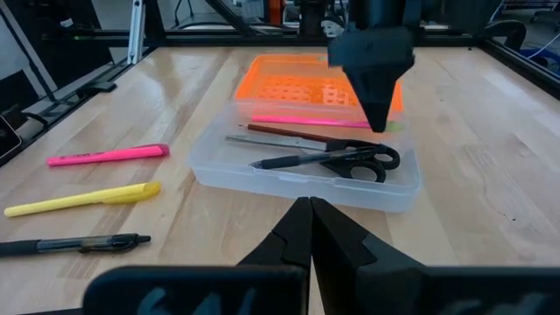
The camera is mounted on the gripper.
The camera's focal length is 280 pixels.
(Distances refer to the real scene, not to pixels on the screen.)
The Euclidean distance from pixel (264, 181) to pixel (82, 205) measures 178 mm.
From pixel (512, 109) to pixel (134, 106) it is 543 mm.
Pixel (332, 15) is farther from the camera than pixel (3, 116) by 299 mm.
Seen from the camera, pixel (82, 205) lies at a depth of 271 mm.
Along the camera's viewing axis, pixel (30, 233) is 246 mm out.
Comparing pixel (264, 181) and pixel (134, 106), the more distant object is pixel (134, 106).
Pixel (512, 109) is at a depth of 388 mm.
